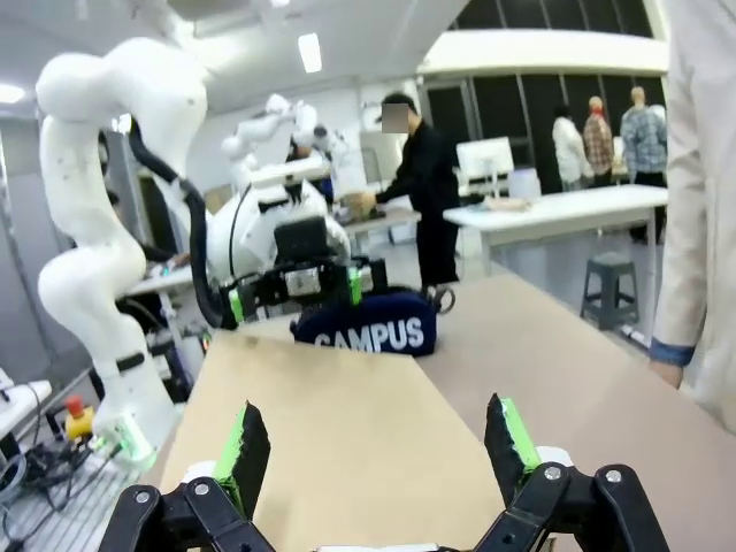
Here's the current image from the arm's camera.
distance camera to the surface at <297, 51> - 372.7 centimetres
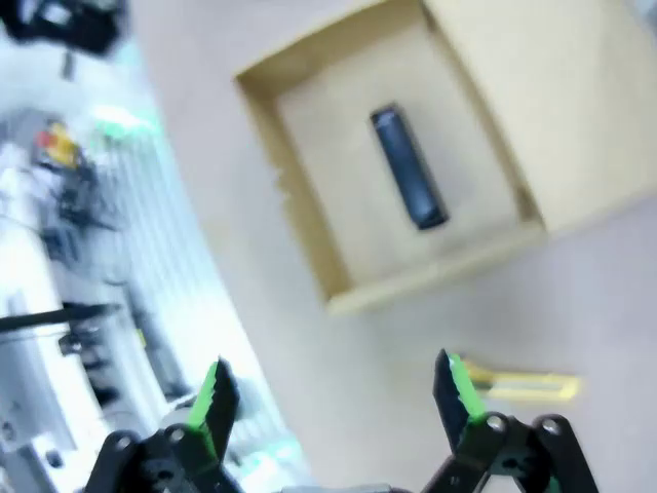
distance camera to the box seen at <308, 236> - 33.0 centimetres
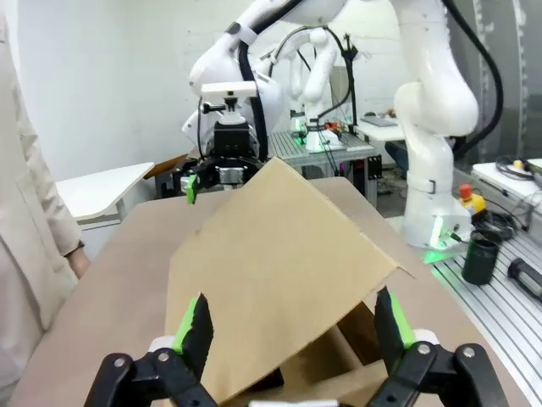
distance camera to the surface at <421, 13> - 47.1 centimetres
